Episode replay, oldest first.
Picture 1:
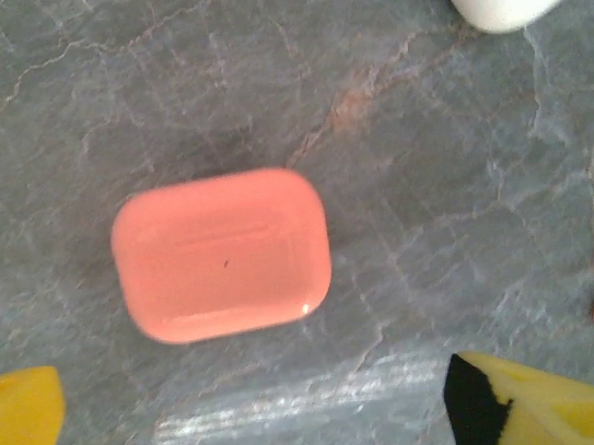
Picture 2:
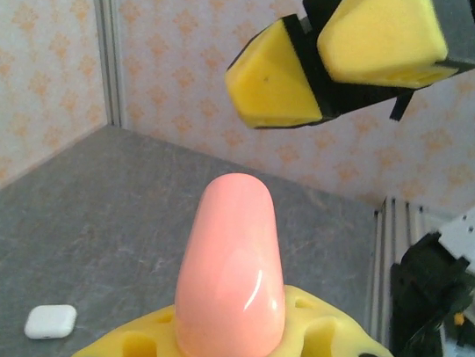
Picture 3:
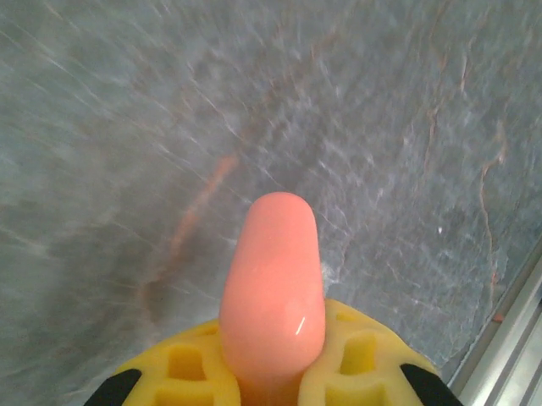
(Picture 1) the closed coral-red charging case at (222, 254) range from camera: 116 mm
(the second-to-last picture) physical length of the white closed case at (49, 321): 61 mm
